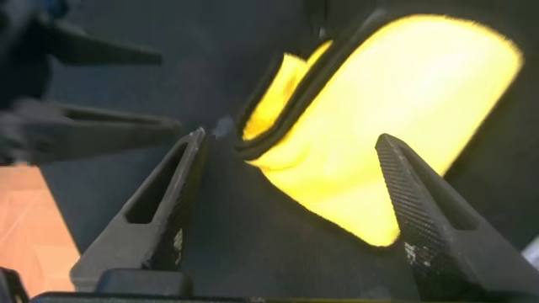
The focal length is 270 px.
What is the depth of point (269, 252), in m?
0.236
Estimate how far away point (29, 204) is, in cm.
139.2
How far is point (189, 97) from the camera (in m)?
0.300
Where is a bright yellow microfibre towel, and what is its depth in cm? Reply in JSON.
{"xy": [416, 87], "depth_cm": 17.3}
